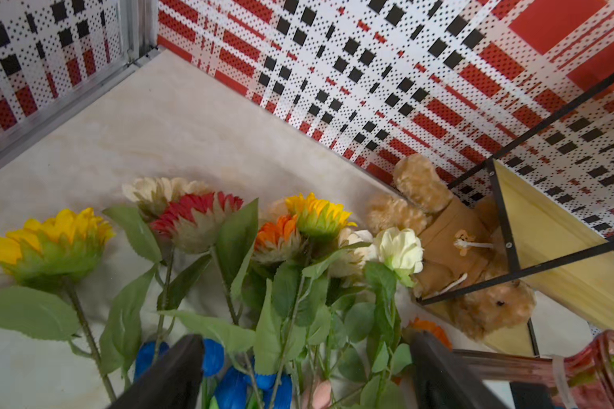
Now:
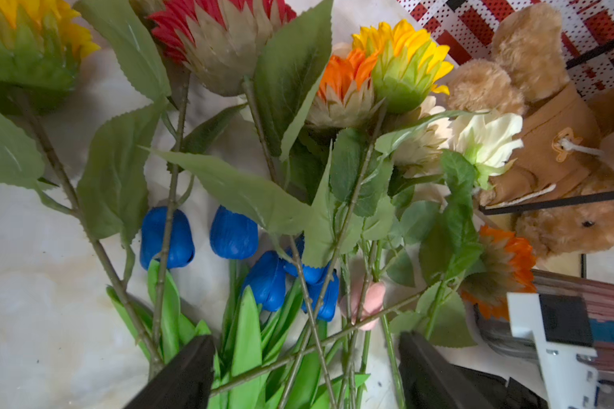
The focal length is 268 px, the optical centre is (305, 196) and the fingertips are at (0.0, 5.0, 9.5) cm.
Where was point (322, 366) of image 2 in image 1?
out of view
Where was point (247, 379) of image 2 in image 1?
out of view
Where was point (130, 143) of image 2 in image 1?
[132, 302]
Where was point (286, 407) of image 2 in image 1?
out of view
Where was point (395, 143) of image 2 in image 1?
[318, 270]
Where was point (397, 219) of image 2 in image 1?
[342, 322]
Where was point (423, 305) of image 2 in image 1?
[367, 398]
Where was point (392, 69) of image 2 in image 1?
[309, 222]
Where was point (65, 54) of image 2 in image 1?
[97, 248]
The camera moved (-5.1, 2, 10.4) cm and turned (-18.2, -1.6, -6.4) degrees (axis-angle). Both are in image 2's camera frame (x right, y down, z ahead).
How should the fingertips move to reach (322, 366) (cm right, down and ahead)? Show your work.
Match in image 1: out of view, so can't triangulate
Depth ≈ 19.7 cm
Right of the camera ≈ 1.3 cm
Down from the camera ≈ 11.8 cm
From the fingertips = (right, down, depth) − fingertips = (1.3, 11.8, 19.7) − (0.0, 5.0, 9.5) = (1.3, 6.8, 10.2) cm
Between the fingers? no
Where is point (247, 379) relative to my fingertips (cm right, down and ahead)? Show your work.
Match in image 1: out of view, so can't triangulate
Depth ≈ 17.5 cm
Right of the camera ≈ -3.8 cm
Down from the camera ≈ 11.2 cm
From the fingertips = (right, down, depth) − fingertips = (-3.8, 11.2, 17.5) − (0.0, 5.0, 9.5) = (-3.8, 6.2, 8.0) cm
Between the fingers? no
